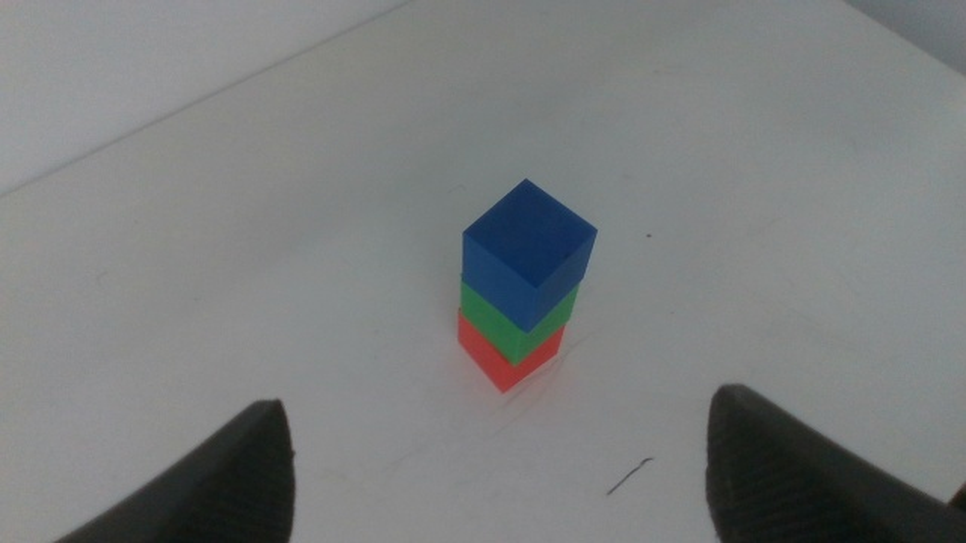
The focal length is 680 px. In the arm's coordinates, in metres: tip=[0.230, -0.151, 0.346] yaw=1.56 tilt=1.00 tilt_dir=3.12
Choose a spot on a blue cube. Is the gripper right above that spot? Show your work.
Blue cube: at (527, 252)
Spot straight below the gripper: below the picture
Offset right in the picture ≈ 0.019 m
Offset up in the picture ≈ 0.161 m
Picture right, in the arm's axes = (cos(yaw), sin(yaw)) = (cos(1.56), sin(1.56)) = (0.011, 1.000)
Picture up, in the arm's axes = (-sin(yaw), cos(yaw)) = (-1.000, 0.011)
Move = offset right × picture right + offset up × picture up = 0.019 × (0.011, 1.000) + 0.161 × (-1.000, 0.011) = (-0.161, 0.021) m
Goal = tip + move = (0.230, -0.151) + (-0.161, 0.021) = (0.069, -0.130) m
Length of the move = √((-0.161)² + 0.021²) = 0.162 m
Lined up (within 0.02 m)? 0.162 ≥ 0.02, so no
